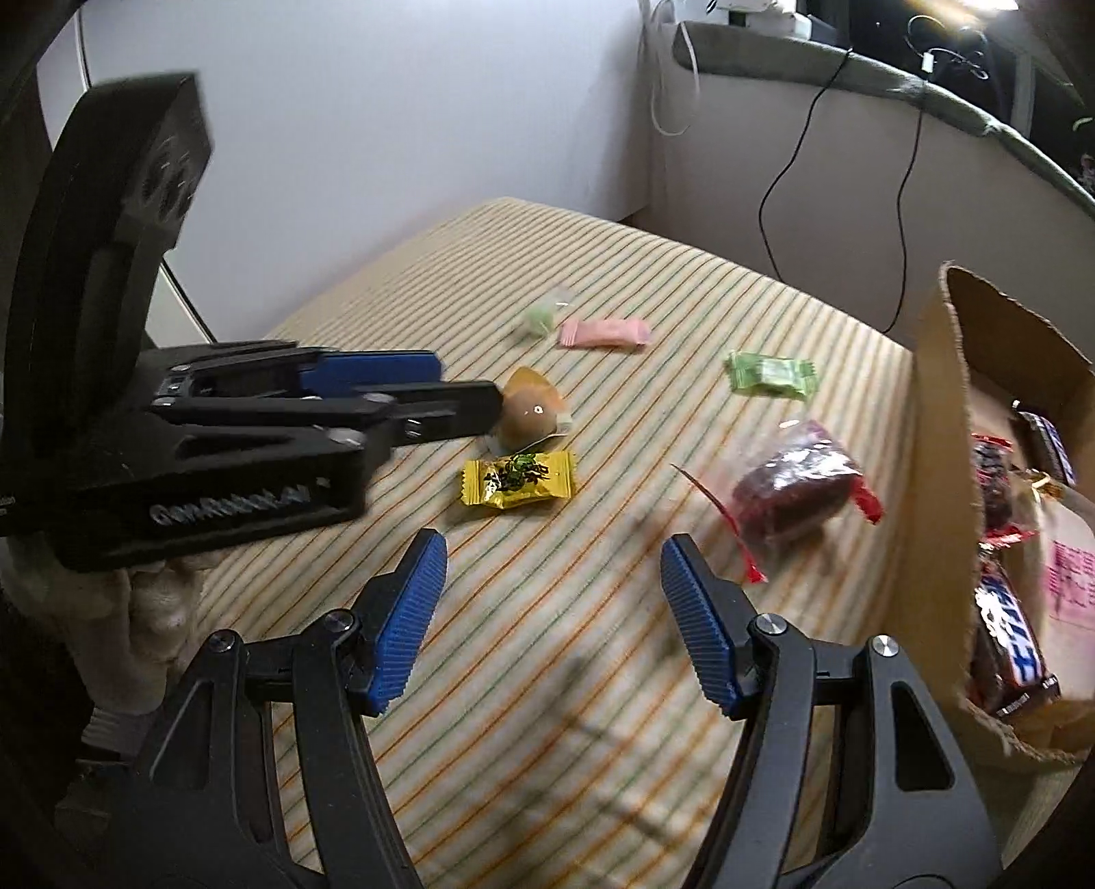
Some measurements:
physical length of the yellow packet at (514, 479) ... 47mm.
object width the yellow packet at (514, 479) ... 21mm.
